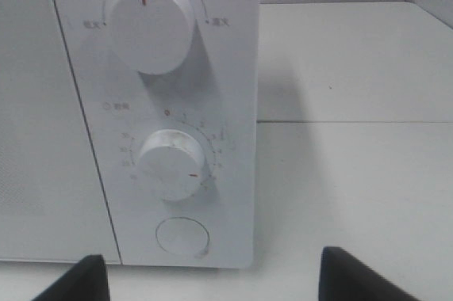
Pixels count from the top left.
Suppose you tipped the photo onto its side so its top edge faced right. Which of the timer knob or the button at pixel (183, 236) would sit nearer the left edge?
1) the timer knob
2) the button

2

With y measured downward from the top of the image, whose center has the lower y number, the button at pixel (183, 236) or the timer knob?
1) the button
2) the timer knob

2

